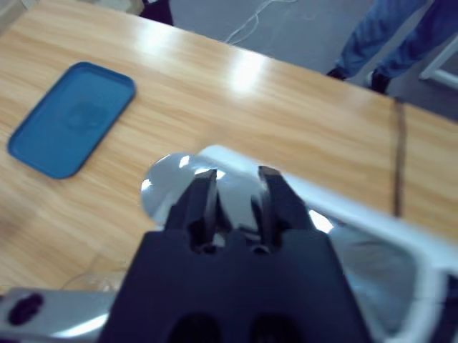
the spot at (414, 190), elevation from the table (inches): 0.0
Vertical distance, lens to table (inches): 13.4
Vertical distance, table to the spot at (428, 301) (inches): 8.6
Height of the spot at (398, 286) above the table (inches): 8.6
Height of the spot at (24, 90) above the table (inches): 0.0
